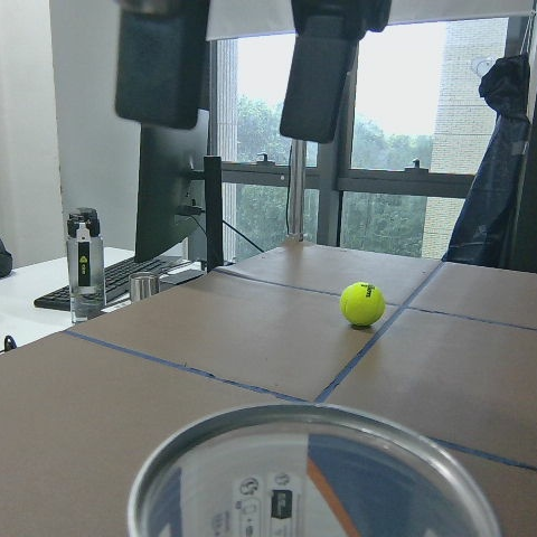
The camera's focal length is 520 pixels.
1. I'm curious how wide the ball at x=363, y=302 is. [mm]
About 65 mm across.
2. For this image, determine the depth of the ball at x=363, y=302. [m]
About 0.776 m.
